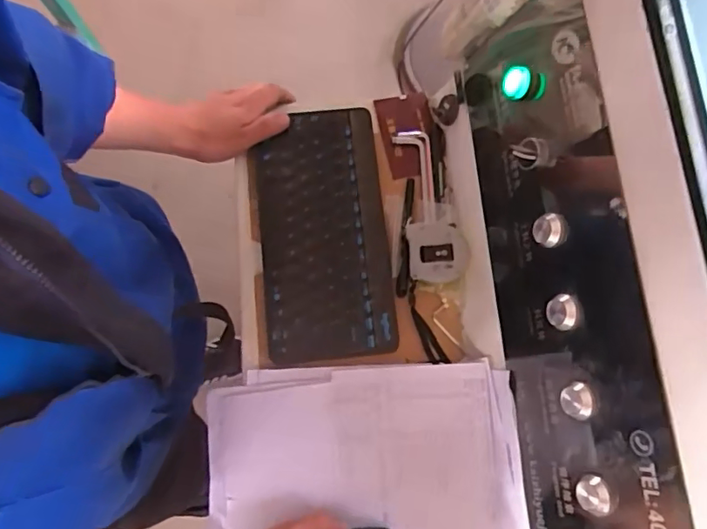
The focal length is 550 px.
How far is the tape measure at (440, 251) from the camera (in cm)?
59.8
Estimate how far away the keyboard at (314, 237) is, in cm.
61.1
